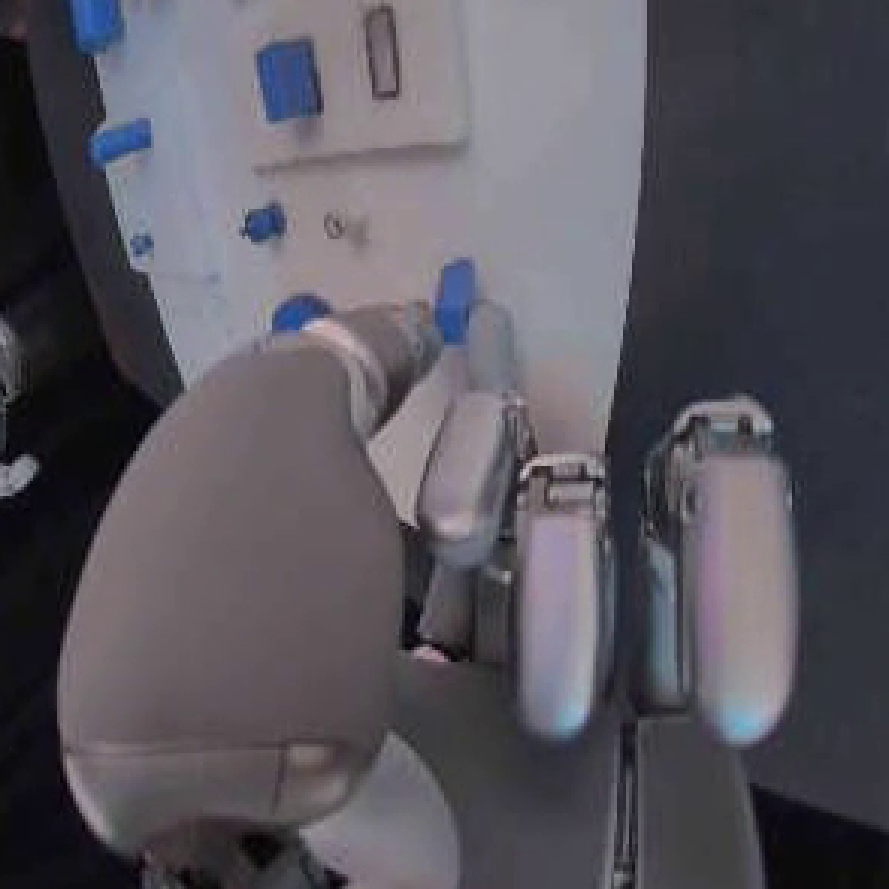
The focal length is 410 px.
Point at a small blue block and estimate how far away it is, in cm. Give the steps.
Position in the image: (288, 71)
Opposite edges: (283, 44), (295, 116)
Apparent size = √((295 − 283)² + (116 − 44)²) = 73 px
Real size ≈ 2.2 cm
Distance from the camera = focal length × real size / apparent size = 410 × 2.2 / 73 = 12.4 cm
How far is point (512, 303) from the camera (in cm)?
13.7
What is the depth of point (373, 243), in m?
0.160
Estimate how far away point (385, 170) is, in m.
0.141
